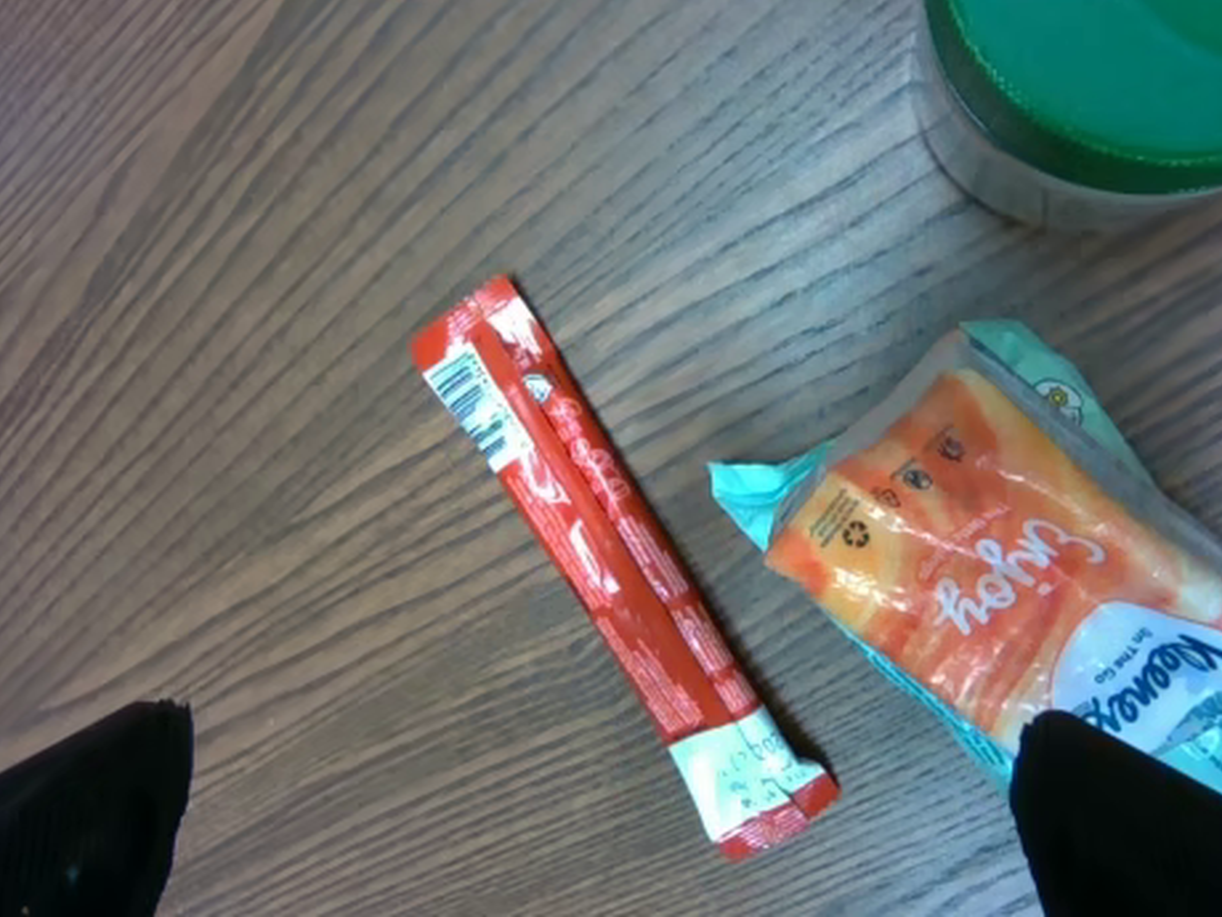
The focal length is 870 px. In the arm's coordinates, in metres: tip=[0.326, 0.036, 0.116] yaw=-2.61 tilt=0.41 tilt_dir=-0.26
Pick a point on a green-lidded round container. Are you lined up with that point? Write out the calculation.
Green-lidded round container: pixel (1140, 78)
Where the gripper would land: (742, 527)
Offset right in the picture ≈ 0.056 m
Offset up in the picture ≈ 0.077 m
Picture right, in the arm's axes = (cos(yaw), sin(yaw)) = (cos(-2.61), sin(-2.61)) = (-0.862, -0.507)
Picture up, in the arm's axes = (-sin(yaw), cos(yaw)) = (0.507, -0.862)
Move = offset right × picture right + offset up × picture up = 0.056 × (-0.862, -0.507) + 0.077 × (0.507, -0.862) = (-0.009, -0.095) m
New position = tip + move = (0.326, 0.036) + (-0.009, -0.095) = (0.317, -0.059) m
Distance to move = √((-0.009)² + (-0.095)²) = 0.095 m
Lined up (within 0.02 m)? 0.095 ≥ 0.02, so no
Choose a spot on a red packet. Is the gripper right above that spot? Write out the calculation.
Red packet: pixel (487, 357)
Where the gripper would land: (742, 527)
Offset right in the picture ≈ -0.068 m
Offset up in the picture ≈ 0.036 m
Picture right, in the arm's axes = (cos(yaw), sin(yaw)) = (cos(-2.61), sin(-2.61)) = (-0.862, -0.507)
Picture up, in the arm's axes = (-sin(yaw), cos(yaw)) = (0.507, -0.862)
Move = offset right × picture right + offset up × picture up = -0.068 × (-0.862, -0.507) + 0.036 × (0.507, -0.862) = (0.077, 0.003) m
New position = tip + move = (0.326, 0.036) + (0.077, 0.003) = (0.403, 0.039) m
Distance to move = √(0.077² + 0.003²) = 0.077 m
Lined up (within 0.02 m)? 0.077 ≥ 0.02, so no
